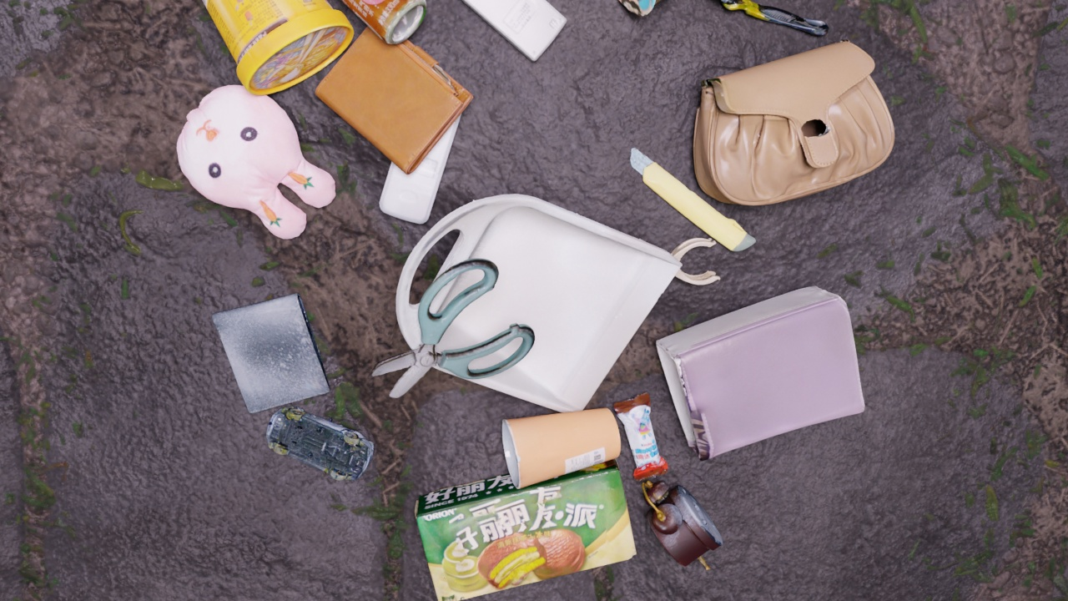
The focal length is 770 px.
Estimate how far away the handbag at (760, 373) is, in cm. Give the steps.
Edge pixels: (672, 398), (854, 343)
Physical size ≈ 21.4 cm
Size in the image = sqrt((854 - 672)^2 + (398 - 343)^2) = 190 px
Distance = focal length * physical size / size in the image = 770 * 21.4 / 190 = 86.7 cm
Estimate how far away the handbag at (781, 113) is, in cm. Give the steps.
Edge pixels: (693, 159), (886, 103)
Physical size ≈ 21.1 cm
Size in the image = sqrt((886 - 693)^2 + (159 - 103)^2) = 201 px
Distance = focal length * physical size / size in the image = 770 * 21.1 / 201 = 80.8 cm
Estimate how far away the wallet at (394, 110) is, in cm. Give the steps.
Edge pixels: (345, 52), (443, 135)
Physical size ≈ 13.1 cm
Size in the image = sqrt((443 - 345)^2 + (135 - 52)^2) = 128 px
Distance = focal length * physical size / size in the image = 770 * 13.1 / 128 = 78.8 cm
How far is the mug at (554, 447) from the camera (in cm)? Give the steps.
Edge pixels: (504, 455), (619, 430)
Physical size ≈ 13.4 cm
Size in the image = sqrt((619 - 504)^2 + (455 - 430)^2) = 118 px
Distance = focal length * physical size / size in the image = 770 * 13.4 / 118 = 87.4 cm
